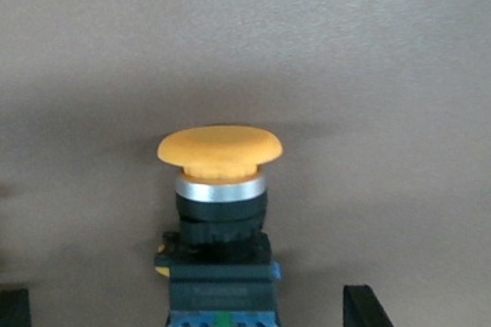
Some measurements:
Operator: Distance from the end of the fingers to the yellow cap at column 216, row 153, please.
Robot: 0.046 m from the fingertips.
